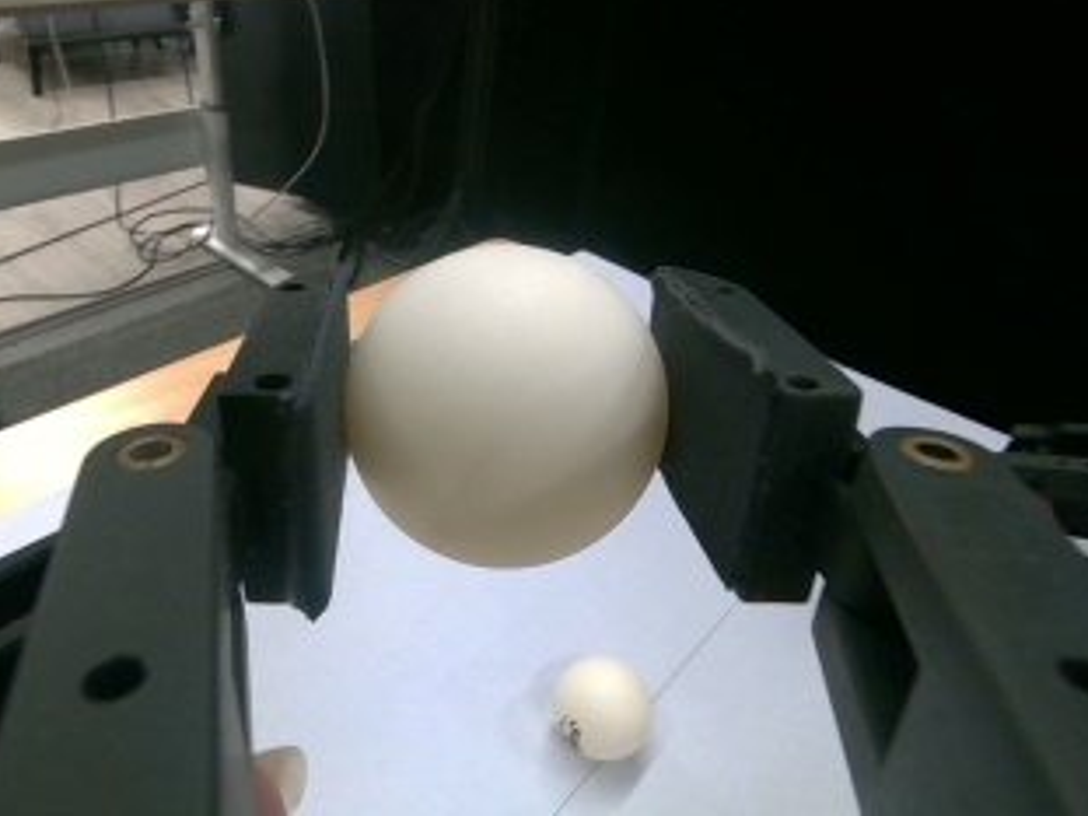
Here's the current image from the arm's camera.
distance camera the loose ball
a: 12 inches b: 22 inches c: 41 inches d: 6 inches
a: 12 inches
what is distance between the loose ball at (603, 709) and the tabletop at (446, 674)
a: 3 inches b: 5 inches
a: 3 inches
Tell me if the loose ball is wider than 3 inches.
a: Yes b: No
b: No
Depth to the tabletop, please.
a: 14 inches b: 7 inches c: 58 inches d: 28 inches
a: 14 inches
